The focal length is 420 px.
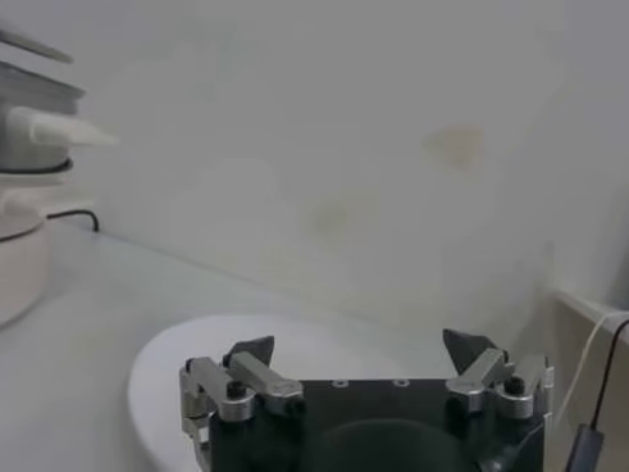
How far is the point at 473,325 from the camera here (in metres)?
0.701

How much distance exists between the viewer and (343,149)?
0.665 m

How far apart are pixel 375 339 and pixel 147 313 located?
32.5 centimetres

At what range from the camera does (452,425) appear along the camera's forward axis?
139 millimetres

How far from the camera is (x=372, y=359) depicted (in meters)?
0.553

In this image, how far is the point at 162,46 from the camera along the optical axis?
67.9 cm

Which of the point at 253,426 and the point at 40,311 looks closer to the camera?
the point at 253,426

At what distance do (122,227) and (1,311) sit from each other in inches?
13.57

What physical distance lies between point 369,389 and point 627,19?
74.3 centimetres

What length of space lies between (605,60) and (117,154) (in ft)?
2.540

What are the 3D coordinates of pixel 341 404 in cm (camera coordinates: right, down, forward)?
(1.0, 6.1, 15.1)

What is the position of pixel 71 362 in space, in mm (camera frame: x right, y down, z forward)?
(-213, 111, 380)

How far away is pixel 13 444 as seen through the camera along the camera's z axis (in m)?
0.286

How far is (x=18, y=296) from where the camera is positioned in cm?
38.7

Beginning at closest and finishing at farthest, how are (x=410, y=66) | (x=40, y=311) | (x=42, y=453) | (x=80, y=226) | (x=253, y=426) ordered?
(x=253, y=426) < (x=42, y=453) < (x=40, y=311) < (x=410, y=66) < (x=80, y=226)

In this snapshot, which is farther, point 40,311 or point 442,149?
point 442,149

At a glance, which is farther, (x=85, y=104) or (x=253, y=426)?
(x=85, y=104)

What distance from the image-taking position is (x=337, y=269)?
27.46 inches

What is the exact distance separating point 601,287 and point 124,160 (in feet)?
2.669

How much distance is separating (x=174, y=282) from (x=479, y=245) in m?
0.476

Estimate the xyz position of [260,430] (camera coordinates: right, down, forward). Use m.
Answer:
(-0.018, 0.065, 0.140)

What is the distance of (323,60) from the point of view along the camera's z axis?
2.123 ft

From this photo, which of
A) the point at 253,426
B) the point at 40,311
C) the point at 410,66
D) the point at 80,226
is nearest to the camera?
the point at 253,426
